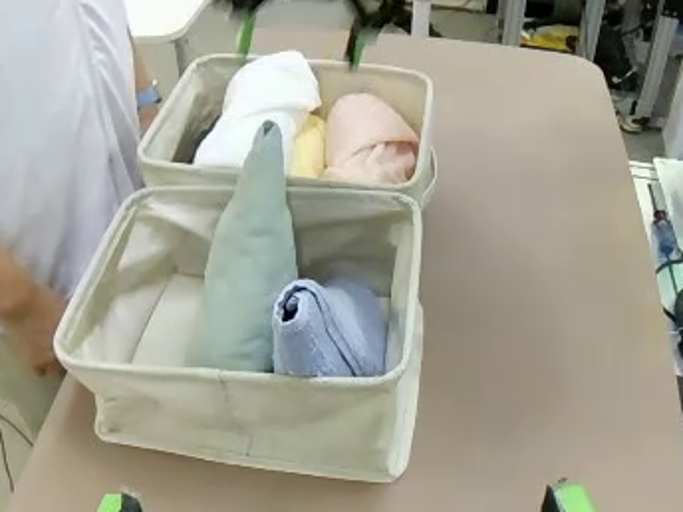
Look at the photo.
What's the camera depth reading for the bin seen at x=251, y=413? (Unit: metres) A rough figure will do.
0.54
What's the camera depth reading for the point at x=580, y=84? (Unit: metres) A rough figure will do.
1.06
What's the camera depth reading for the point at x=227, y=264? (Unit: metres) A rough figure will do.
0.60
